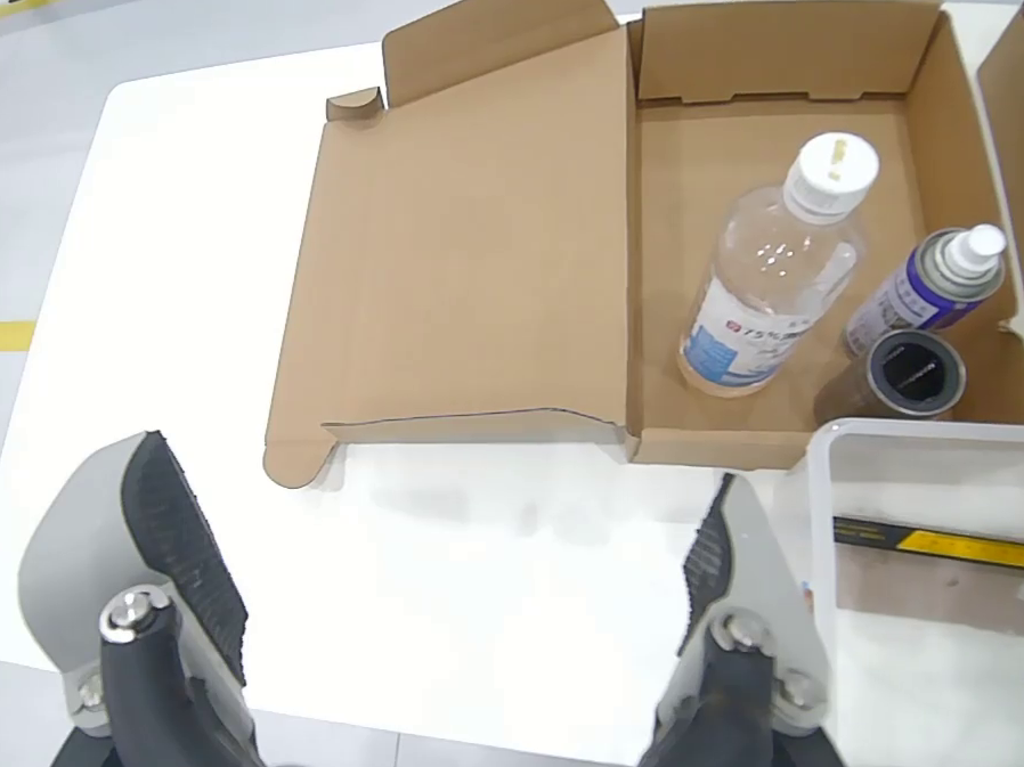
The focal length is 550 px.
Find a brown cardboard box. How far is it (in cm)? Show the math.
Location: (778, 56)
Edges: (305, 228), (996, 201)
Apparent span = sqrt((996 - 305)**2 + (228 - 201)**2) = 692 px
Real span ~ 48.9 cm
Distance from the camera = focal length * real span / apparent span = 550 * 48.9 / 692 = 38.9 cm
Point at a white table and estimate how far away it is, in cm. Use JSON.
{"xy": [173, 192], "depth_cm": 51.7}
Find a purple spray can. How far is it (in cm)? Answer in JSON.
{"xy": [920, 288], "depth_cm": 28.0}
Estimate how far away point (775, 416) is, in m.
0.362
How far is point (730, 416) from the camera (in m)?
0.367
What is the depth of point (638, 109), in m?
0.431
